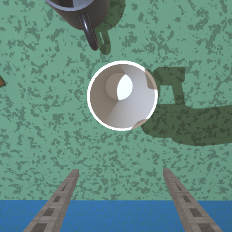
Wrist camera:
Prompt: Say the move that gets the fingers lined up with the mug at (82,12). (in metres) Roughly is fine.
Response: Shift 0.04 m to the left and 0.12 m up.

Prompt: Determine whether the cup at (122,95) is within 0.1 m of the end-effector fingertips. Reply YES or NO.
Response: NO

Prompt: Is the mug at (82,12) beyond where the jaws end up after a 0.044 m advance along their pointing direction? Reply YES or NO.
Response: YES

